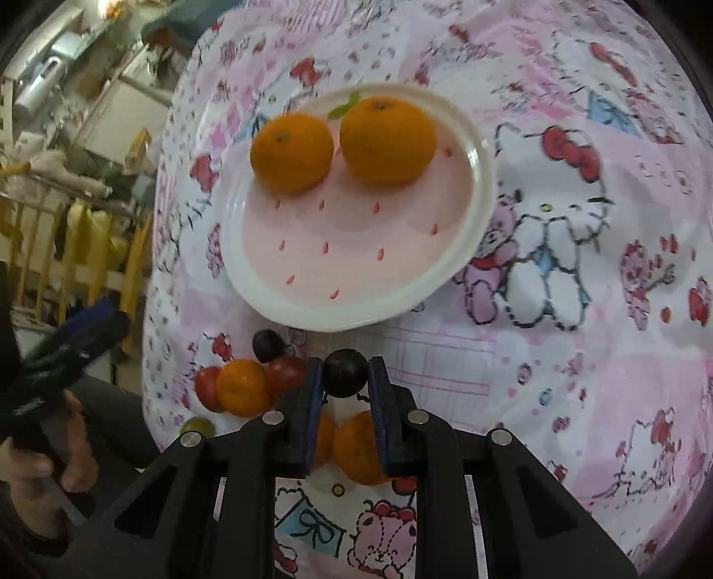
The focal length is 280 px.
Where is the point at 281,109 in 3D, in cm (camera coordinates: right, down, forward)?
(-6.5, -19.1, 22.7)

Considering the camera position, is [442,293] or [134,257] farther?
[134,257]

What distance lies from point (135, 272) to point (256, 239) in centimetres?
135.7

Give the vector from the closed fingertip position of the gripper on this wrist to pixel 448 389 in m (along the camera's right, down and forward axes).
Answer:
(0.053, 0.013, 0.003)

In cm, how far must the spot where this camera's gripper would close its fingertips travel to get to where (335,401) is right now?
4.9

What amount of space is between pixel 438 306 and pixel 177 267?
240 millimetres

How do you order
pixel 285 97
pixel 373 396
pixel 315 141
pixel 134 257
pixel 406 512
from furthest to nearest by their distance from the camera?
pixel 134 257 → pixel 285 97 → pixel 315 141 → pixel 406 512 → pixel 373 396

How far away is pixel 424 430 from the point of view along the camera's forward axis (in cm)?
7.2

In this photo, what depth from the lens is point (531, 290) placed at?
4.59 inches

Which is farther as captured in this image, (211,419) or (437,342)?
(211,419)

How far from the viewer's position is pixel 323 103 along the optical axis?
192mm

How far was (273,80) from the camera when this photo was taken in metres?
0.25

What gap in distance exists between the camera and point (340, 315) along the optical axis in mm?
148

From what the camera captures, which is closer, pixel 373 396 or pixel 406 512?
pixel 373 396

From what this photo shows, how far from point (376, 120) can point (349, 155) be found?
0.096 ft

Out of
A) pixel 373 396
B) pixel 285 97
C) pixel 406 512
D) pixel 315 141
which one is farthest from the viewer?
pixel 285 97

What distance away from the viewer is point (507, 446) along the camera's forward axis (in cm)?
6.1

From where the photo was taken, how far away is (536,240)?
118 millimetres

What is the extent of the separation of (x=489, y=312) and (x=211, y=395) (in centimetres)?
20.0

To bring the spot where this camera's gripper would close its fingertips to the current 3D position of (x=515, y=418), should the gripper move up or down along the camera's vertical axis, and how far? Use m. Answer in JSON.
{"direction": "down", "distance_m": 0.025}

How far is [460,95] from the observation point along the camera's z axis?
0.16 metres

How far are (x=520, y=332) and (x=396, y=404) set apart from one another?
7.9 cm

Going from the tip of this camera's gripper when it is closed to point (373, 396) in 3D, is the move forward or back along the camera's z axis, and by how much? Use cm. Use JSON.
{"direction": "back", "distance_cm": 3.4}

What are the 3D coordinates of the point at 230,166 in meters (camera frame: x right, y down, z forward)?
(-0.116, -0.132, 0.238)

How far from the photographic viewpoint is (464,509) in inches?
1.68

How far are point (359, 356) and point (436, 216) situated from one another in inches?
3.73

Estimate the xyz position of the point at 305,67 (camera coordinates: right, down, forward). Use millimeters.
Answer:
(-45, -255, 224)
